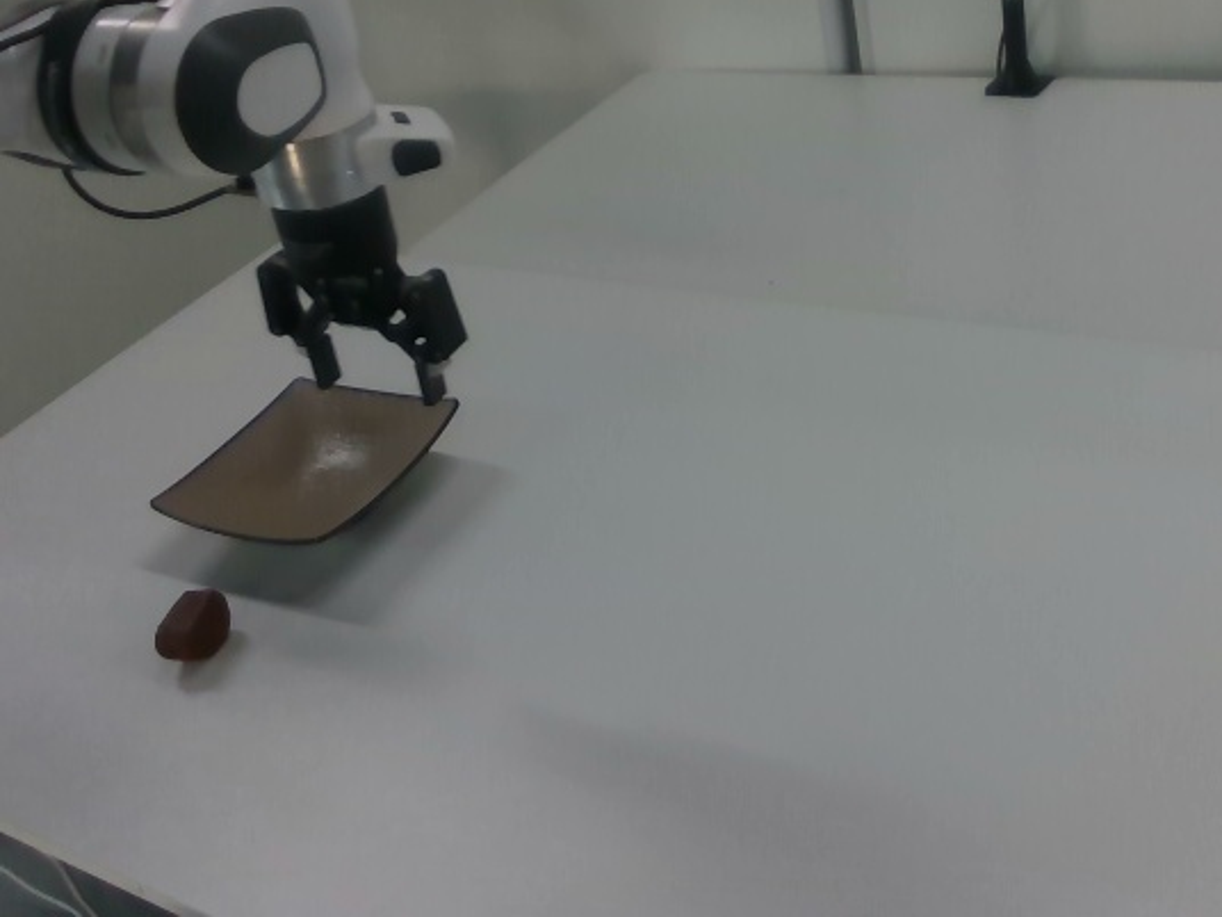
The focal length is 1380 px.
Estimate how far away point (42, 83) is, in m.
0.781
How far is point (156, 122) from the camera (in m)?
0.764
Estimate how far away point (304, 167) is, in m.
0.875
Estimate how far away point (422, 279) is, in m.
0.941
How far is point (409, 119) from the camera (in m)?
0.923
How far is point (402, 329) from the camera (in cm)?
96.3
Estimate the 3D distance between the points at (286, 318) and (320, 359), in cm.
3.9
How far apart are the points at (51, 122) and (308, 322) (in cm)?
23.9
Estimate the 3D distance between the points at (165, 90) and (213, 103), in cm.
2.5
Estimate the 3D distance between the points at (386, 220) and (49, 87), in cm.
22.6
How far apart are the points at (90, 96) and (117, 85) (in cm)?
2.1
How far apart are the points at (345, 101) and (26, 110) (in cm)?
18.2
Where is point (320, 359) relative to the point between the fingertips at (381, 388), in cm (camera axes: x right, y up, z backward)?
-4.5, 2.2, 0.3
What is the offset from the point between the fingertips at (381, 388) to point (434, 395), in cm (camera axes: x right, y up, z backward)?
4.5, -0.5, 2.8
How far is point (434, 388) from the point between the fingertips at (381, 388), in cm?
5.5
